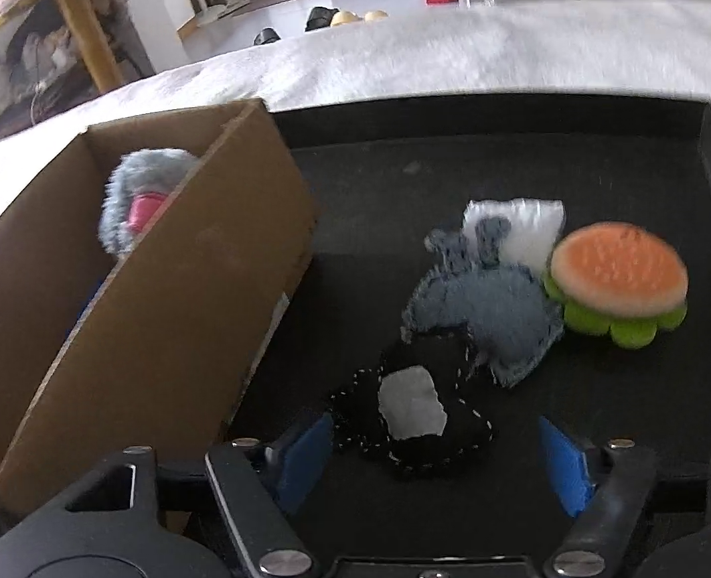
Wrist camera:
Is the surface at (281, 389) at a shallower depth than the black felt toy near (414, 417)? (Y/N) N
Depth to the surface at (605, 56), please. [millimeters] The depth is 356 mm.
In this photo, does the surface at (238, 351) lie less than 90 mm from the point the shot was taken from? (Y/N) N
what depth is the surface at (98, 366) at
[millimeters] Maybe 140 mm.
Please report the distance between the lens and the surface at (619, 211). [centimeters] It's roughly 22.8 cm from the lens.
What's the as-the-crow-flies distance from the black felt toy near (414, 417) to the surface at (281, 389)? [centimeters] Just about 7.1 cm.
